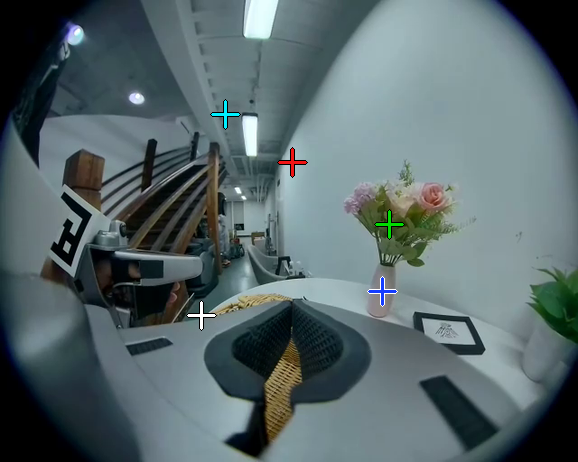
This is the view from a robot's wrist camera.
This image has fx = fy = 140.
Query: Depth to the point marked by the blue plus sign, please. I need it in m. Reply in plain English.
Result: Depth: 0.26 m.
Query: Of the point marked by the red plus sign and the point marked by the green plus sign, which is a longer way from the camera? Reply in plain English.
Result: The point marked by the red plus sign is deeper.
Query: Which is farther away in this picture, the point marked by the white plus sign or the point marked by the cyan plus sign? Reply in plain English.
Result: The point marked by the cyan plus sign sits farther back.
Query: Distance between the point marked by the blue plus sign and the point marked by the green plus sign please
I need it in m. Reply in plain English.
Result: I get 0.15 m.
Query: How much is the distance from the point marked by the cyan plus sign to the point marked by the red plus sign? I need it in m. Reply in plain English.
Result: Close to 1.41 m.
